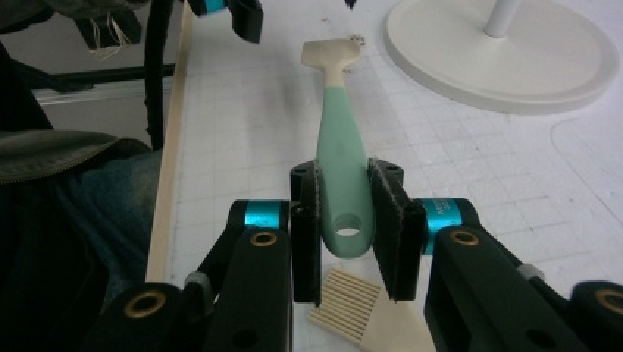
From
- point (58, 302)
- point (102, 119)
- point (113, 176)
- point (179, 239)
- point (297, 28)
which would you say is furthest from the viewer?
point (102, 119)

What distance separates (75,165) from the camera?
1.069 ft

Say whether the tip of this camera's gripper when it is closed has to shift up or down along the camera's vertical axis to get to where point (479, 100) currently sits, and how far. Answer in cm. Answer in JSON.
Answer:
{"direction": "up", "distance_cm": 6.7}

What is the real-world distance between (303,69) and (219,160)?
0.123m

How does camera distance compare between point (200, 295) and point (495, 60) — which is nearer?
point (200, 295)

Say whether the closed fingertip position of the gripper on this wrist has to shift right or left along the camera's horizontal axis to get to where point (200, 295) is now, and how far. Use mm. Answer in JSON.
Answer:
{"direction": "left", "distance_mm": 30}

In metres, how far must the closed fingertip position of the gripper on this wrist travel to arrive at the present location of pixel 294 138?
0.134

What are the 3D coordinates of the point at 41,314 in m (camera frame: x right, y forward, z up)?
(-0.183, 0.215, -0.095)

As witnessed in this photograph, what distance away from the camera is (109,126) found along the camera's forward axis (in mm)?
1176

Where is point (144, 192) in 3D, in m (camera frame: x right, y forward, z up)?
(-0.161, 0.306, -0.017)

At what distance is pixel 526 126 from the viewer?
245 mm

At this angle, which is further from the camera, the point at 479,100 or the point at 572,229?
the point at 479,100

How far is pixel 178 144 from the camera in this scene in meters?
0.239

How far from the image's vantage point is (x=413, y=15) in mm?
333

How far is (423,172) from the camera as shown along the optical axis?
21.9 centimetres

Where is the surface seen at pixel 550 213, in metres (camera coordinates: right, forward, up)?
(0.149, 0.198, -0.024)

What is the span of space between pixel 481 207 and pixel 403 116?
0.301 ft

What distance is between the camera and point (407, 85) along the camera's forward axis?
278 millimetres

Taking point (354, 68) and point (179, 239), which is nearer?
point (179, 239)

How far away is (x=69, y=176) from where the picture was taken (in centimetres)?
31.4

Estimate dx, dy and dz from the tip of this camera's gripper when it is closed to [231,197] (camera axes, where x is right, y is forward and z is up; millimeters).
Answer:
(-61, 97, -8)

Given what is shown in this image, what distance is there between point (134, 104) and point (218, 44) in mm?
1111

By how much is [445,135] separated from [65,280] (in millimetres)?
306

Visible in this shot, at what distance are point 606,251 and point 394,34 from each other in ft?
0.781

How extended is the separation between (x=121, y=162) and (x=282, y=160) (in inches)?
8.39

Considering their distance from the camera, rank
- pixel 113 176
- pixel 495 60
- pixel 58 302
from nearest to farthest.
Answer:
pixel 58 302 → pixel 495 60 → pixel 113 176

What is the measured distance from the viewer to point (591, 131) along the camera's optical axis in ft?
0.792
